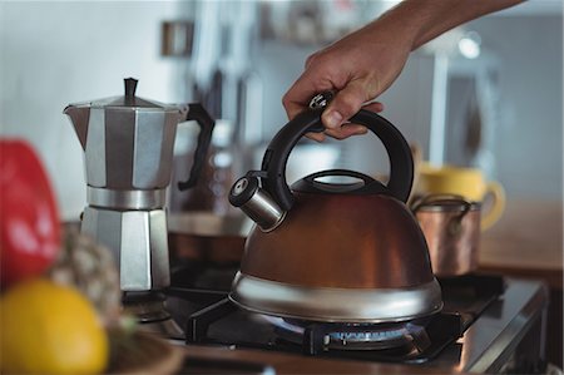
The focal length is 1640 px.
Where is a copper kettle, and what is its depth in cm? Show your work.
Pixel: (332, 237)
Edges: (247, 174), (438, 310)
Size in pixels = √((438 − 247)² + (310 − 174)²) = 234 px
True size ≈ 24.2 cm
Distance = focal length × true size / size in pixels = 1640 × 24.2 / 234 = 169.6 cm
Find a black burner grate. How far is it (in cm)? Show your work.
Pixel: (313, 338)
Edges: (186, 330), (501, 292)
Size in pixels = √((501 − 186)² + (330 − 292)²) = 317 px
True size ≈ 33.7 cm
Distance = focal length × true size / size in pixels = 1640 × 33.7 / 317 = 174.3 cm
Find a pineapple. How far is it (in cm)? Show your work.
Pixel: (89, 272)
Edges: (63, 231), (118, 324)
Size in pixels = √((118 − 63)² + (324 − 231)²) = 108 px
True size ≈ 8.0 cm
Distance = focal length × true size / size in pixels = 1640 × 8.0 / 108 = 121.5 cm
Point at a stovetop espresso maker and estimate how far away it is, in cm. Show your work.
Pixel: (134, 178)
Edges: (132, 78), (134, 291)
Size in pixels = √((134 − 132)² + (291 − 78)²) = 213 px
True size ≈ 23.5 cm
Distance = focal length × true size / size in pixels = 1640 × 23.5 / 213 = 180.9 cm
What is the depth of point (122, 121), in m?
1.765
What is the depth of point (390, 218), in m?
1.723
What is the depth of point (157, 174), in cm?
182.1
